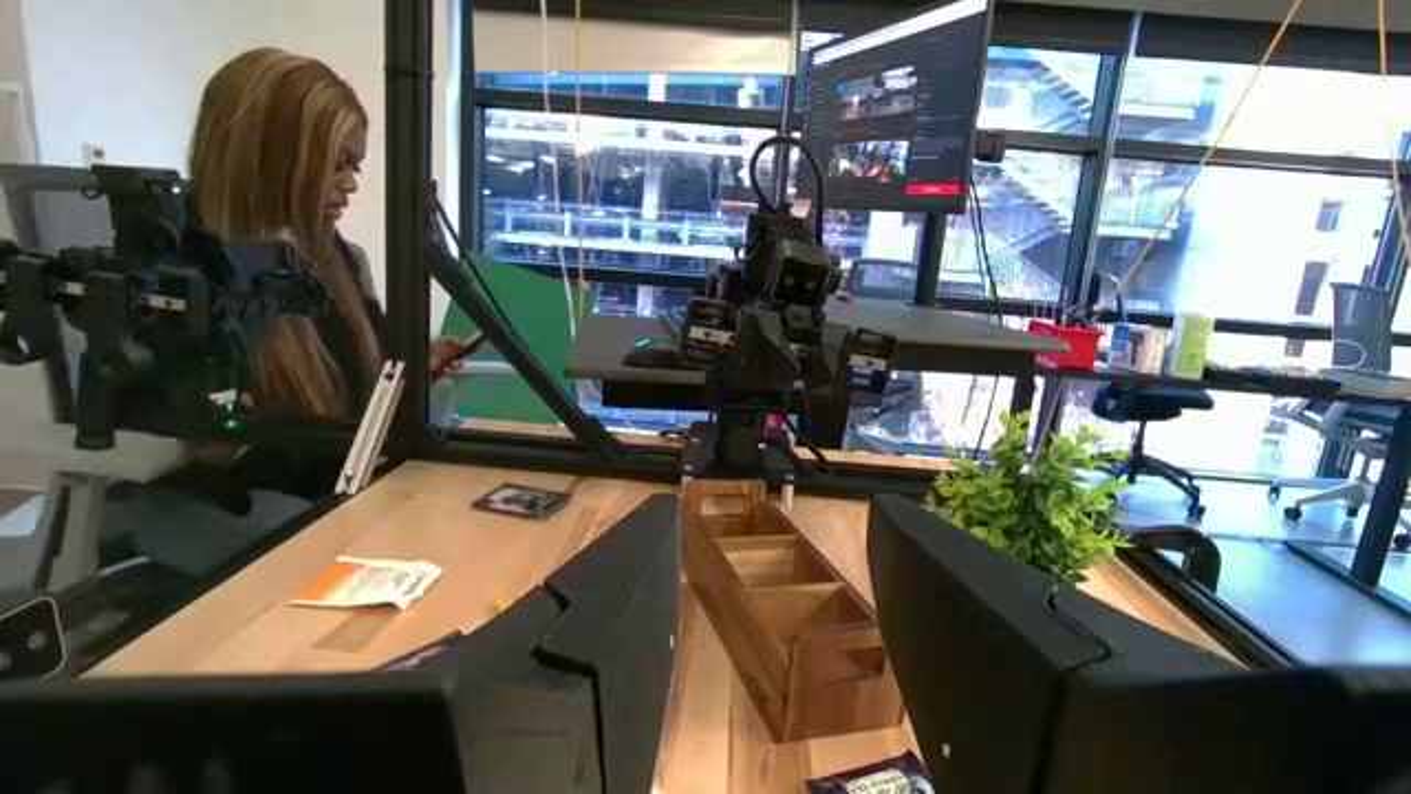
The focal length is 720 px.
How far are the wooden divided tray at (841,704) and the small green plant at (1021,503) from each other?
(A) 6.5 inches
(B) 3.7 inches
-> A
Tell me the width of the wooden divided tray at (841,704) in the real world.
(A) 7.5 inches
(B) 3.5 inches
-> B
